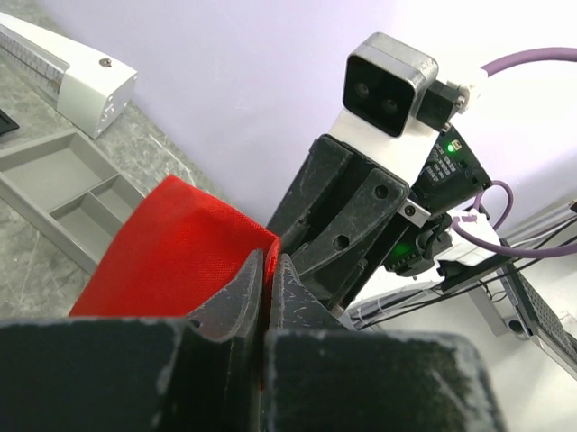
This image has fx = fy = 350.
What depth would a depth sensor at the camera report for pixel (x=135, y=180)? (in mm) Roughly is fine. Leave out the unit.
573
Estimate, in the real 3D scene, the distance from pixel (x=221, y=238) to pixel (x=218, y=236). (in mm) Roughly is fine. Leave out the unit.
2
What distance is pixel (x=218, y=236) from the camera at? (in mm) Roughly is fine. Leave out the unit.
171
